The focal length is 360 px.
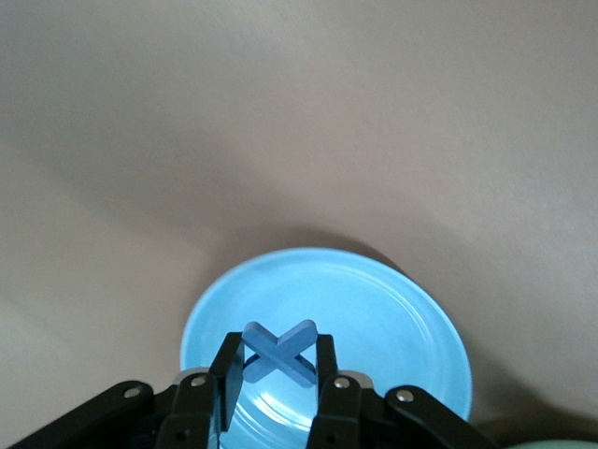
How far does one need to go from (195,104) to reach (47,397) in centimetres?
29.6

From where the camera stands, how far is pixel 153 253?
0.27 metres

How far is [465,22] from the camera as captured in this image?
0.20m

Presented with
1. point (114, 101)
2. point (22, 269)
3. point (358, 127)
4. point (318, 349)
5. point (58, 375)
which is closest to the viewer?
point (318, 349)

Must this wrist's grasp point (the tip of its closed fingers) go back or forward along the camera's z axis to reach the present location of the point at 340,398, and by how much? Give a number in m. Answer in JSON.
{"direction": "back", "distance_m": 0.056}

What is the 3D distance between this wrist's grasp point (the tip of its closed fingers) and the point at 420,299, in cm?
10.3

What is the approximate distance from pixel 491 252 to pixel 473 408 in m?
0.12

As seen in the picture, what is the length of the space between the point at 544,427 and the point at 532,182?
17.5 cm

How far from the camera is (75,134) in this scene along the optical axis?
0.26 meters

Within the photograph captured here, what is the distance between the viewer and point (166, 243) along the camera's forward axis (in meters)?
0.27

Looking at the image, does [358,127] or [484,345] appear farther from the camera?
[484,345]

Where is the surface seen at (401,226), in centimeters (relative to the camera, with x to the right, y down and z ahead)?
(6.4, -0.1, 23.5)

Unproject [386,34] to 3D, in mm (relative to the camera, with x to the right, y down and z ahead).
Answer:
(49, -112, 208)

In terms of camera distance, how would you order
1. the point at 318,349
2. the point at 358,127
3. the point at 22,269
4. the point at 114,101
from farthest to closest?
the point at 22,269 → the point at 114,101 → the point at 358,127 → the point at 318,349

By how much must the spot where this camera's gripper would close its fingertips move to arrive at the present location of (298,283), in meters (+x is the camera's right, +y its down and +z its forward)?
(0.008, -0.024, 0.085)

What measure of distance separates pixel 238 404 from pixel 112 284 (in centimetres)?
13.6

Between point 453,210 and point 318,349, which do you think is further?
point 453,210

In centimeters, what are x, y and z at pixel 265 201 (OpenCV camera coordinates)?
(-2.4, -1.8, 24.5)

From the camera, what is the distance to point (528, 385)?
0.813 ft

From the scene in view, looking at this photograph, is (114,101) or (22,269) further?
(22,269)

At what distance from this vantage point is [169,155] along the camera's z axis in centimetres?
24.8

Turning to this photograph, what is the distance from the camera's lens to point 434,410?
0.10 metres

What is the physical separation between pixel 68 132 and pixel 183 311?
0.504 feet

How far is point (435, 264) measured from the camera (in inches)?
9.33

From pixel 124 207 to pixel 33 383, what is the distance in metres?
0.20

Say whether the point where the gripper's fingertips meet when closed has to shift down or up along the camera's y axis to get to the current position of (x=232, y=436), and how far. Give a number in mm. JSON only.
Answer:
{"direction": "down", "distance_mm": 97}

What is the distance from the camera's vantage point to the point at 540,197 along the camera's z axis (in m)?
0.22
